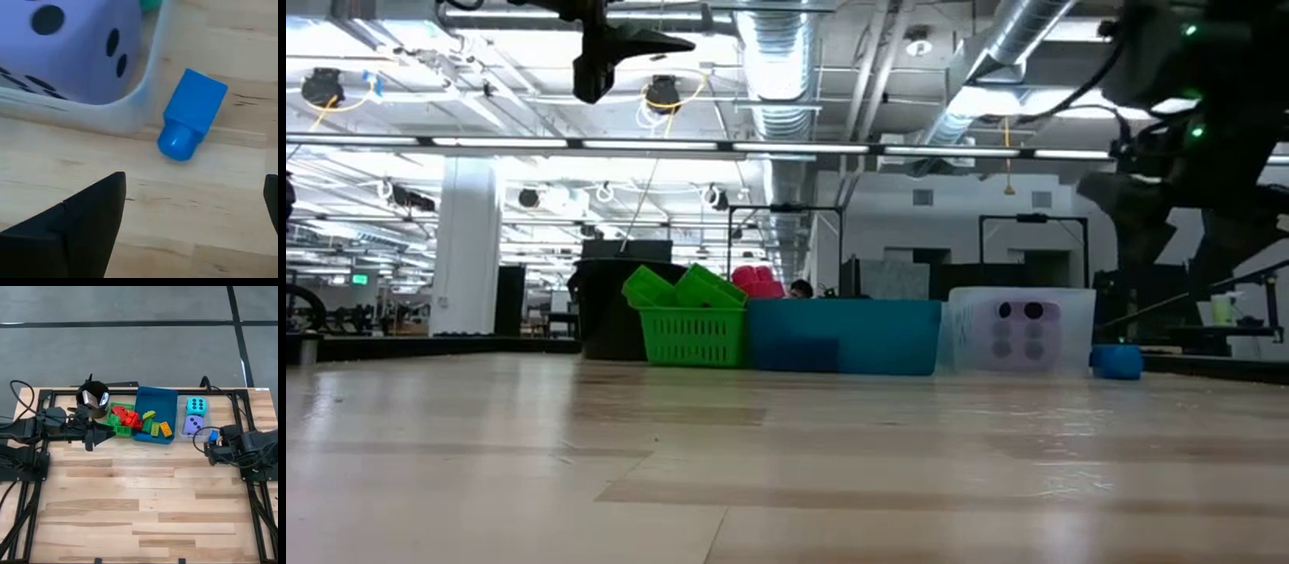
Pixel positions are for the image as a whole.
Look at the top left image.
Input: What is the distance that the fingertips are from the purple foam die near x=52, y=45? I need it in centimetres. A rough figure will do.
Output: Approximately 10 cm.
